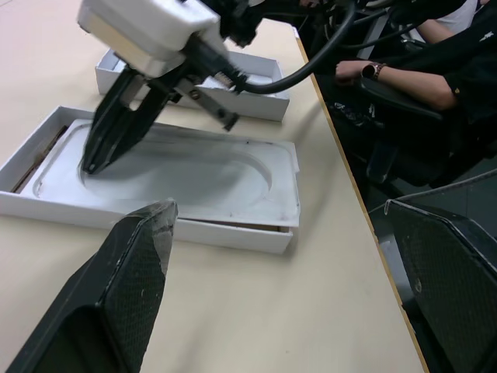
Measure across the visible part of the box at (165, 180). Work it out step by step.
True span ~ 19.6 cm
Opposite edges: (11, 157), (298, 200)
Span in pixels = sqrt((298 - 11)**2 + (200 - 157)**2) = 290 px
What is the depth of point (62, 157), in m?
0.212
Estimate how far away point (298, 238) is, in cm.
22.5
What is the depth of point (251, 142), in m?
0.262
